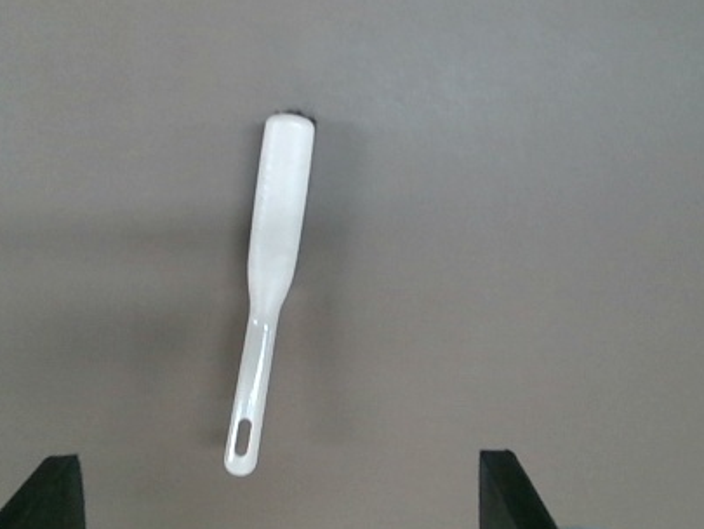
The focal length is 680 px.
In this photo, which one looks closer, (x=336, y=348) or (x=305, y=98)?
(x=305, y=98)

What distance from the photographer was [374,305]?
579 millimetres

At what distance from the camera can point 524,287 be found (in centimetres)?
57.7

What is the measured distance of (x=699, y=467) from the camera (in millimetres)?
614

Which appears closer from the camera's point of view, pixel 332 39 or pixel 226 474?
pixel 332 39

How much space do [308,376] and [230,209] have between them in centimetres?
15.9

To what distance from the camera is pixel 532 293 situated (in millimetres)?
578

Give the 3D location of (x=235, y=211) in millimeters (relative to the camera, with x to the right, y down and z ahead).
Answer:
(-98, -45, 560)

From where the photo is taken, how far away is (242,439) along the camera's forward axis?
53.3cm

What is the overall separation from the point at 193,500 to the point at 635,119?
19.76 inches

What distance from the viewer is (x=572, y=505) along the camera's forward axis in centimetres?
61.8

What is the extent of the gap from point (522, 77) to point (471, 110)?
48 mm

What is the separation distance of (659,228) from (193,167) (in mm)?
392

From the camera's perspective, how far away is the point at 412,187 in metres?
0.558

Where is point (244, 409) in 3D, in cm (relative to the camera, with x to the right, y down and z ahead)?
(-8.4, 11.2, 52.7)

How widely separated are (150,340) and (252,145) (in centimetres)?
19.1

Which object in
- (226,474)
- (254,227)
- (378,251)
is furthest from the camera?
(226,474)

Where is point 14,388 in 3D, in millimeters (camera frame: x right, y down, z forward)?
(-296, 109, 585)

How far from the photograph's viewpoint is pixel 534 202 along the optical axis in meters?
0.563

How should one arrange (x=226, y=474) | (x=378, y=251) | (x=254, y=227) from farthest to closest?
(x=226, y=474) → (x=378, y=251) → (x=254, y=227)

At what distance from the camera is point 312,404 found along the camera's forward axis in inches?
23.44

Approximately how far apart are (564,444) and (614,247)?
17.8 cm

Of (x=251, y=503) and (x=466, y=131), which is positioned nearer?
(x=466, y=131)
